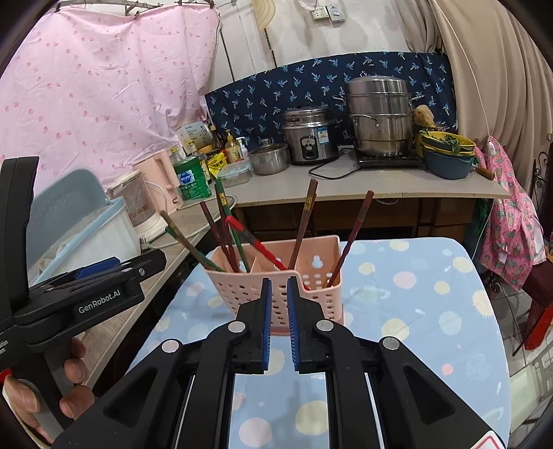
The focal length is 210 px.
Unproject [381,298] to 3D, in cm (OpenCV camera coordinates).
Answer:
(18.2, 11.7, 33.4)

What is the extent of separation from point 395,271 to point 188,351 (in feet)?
1.340

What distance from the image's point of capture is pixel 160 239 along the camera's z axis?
59.6 cm

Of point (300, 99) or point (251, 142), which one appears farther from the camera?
point (251, 142)

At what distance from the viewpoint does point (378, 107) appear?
617 mm

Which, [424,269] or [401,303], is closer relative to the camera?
[401,303]

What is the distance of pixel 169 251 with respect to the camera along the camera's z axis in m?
0.524

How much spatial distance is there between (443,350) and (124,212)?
2.271 ft

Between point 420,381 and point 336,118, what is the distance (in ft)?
3.915

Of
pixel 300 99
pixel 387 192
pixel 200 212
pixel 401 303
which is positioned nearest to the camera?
pixel 401 303

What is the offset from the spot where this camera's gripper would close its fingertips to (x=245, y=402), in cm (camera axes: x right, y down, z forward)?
(-4.8, 20.9, 10.6)

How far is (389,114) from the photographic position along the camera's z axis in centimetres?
61.1

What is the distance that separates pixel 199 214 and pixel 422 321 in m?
0.677

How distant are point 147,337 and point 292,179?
28.64 inches

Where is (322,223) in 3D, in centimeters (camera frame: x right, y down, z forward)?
(17.3, -3.2, 81.4)

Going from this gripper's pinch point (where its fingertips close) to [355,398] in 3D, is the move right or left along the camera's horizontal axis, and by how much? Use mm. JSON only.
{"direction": "right", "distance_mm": 20}

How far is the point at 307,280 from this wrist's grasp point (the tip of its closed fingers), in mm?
214

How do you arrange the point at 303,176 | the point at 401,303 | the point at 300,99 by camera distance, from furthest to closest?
1. the point at 300,99
2. the point at 303,176
3. the point at 401,303

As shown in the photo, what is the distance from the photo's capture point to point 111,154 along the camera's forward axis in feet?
1.957

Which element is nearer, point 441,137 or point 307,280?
point 307,280

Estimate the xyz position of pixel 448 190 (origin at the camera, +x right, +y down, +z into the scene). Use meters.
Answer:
(0.551, -0.136, 0.523)

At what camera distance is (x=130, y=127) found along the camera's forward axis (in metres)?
0.651

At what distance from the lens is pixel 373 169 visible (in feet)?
2.500

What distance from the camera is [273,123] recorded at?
3.700ft

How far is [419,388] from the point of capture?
4.3 cm

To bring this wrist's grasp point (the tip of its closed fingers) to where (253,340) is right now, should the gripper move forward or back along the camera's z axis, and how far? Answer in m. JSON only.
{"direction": "back", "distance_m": 0.056}

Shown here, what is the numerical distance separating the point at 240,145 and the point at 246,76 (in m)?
0.464
